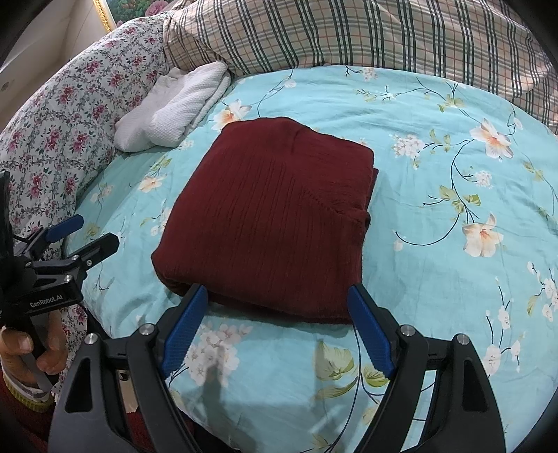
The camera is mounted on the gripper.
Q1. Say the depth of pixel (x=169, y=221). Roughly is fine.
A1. ~22 cm.

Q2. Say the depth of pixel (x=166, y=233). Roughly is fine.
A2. ~21 cm.

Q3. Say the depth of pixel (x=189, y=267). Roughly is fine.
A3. ~17 cm.

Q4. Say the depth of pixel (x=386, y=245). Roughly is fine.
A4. ~20 cm.

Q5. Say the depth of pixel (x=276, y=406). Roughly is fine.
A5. ~14 cm.

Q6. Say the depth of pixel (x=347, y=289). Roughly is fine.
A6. ~14 cm.

